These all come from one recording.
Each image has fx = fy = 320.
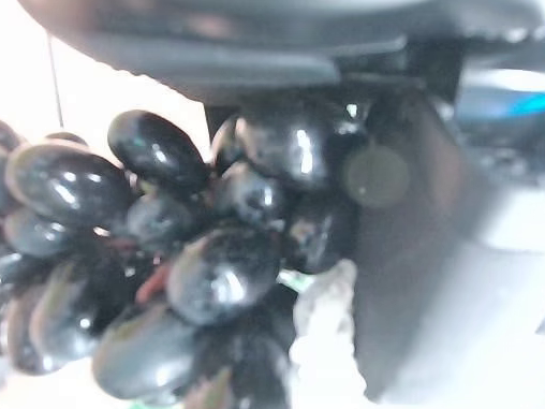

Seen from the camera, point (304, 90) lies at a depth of seventy-one millimetres.
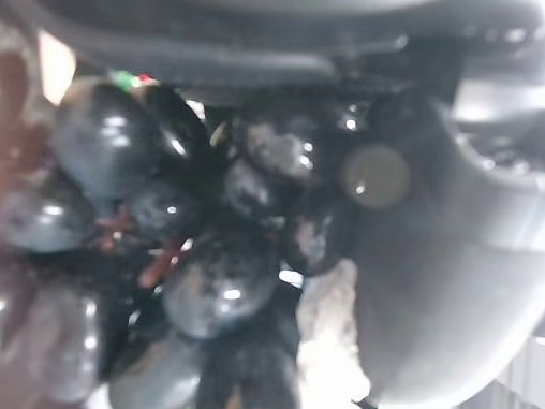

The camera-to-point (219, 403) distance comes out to seventy-four millimetres.
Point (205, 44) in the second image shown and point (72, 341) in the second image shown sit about sixty-five millimetres from each other.
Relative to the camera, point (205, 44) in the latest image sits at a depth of sixty-one millimetres.
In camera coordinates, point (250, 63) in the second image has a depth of sixty-three millimetres.
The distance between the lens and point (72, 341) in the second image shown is seventy-one millimetres.
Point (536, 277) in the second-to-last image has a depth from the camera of fifty-seven millimetres.
